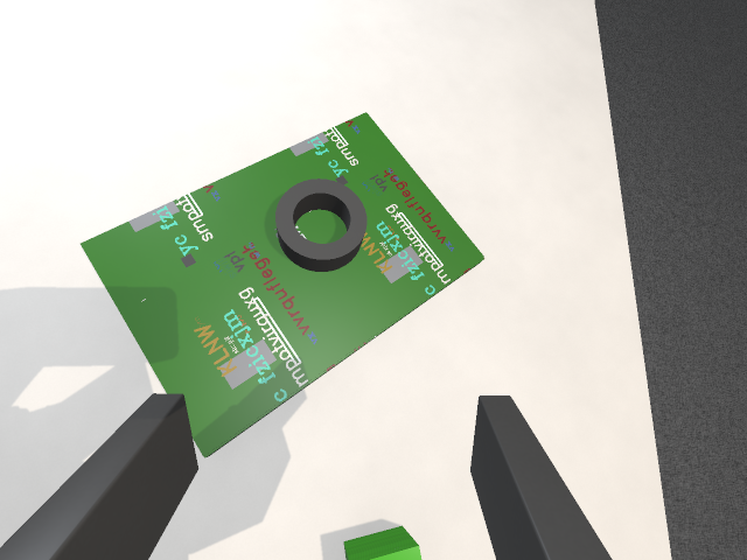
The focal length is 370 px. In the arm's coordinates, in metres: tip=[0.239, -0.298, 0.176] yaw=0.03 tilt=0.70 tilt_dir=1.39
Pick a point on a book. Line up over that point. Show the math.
Book: at (262, 305)
Where the gripper would land, going straight down: (317, 421)
Offset right in the picture ~ -0.034 m
Offset up in the picture ~ 0.060 m
Picture right, in the arm's axes = (cos(yaw), sin(yaw)) = (cos(0.03), sin(0.03)) = (1.000, 0.030)
Picture up, in the arm's axes = (-sin(yaw), cos(yaw)) = (-0.030, 1.000)
Move = offset right * picture right + offset up * picture up = -0.034 * (1.000, 0.030) + 0.060 * (-0.030, 1.000) = (-0.036, 0.059) m
Target = tip + move = (0.239, -0.298) + (-0.036, 0.059) = (0.203, -0.239) m
Distance to move = sqrt((-0.036)**2 + 0.059**2) = 0.069 m
Lined up before the move (within 0.02 m)? 0.069 >= 0.02, so no
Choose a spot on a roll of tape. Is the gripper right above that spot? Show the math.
Roll of tape: at (327, 201)
Where the gripper would land, going straight down: (317, 421)
Offset right in the picture ~ -0.001 m
Offset up in the picture ~ 0.123 m
Picture right, in the arm's axes = (cos(yaw), sin(yaw)) = (cos(0.03), sin(0.03)) = (1.000, 0.030)
Picture up, in the arm's axes = (-sin(yaw), cos(yaw)) = (-0.030, 1.000)
Move = offset right * picture right + offset up * picture up = -0.001 * (1.000, 0.030) + 0.123 * (-0.030, 1.000) = (-0.005, 0.123) m
Target = tip + move = (0.239, -0.298) + (-0.005, 0.123) = (0.234, -0.175) m
Distance to move = sqrt((-0.005)**2 + 0.123**2) = 0.123 m
Lined up (within 0.02 m)? 0.123 >= 0.02, so no
